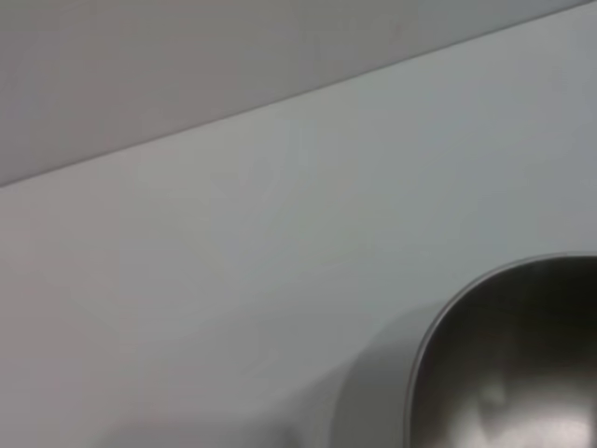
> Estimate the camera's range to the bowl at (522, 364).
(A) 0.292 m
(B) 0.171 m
A
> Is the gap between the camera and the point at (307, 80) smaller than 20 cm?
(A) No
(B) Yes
A
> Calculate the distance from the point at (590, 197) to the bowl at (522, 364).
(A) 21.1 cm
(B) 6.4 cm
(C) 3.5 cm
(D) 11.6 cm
A
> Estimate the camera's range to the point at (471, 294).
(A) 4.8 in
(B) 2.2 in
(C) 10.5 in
C
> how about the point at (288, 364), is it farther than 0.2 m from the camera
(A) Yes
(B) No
A
